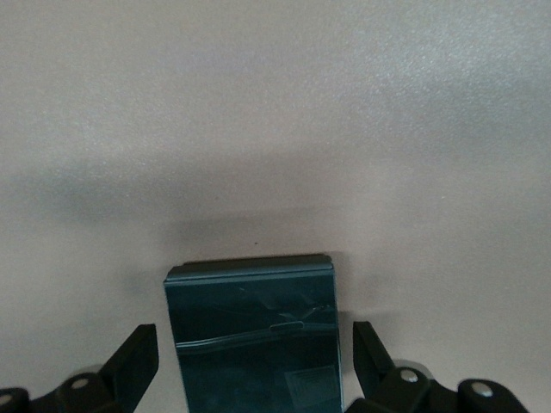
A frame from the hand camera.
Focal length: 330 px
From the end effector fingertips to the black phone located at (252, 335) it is 0.026 m.
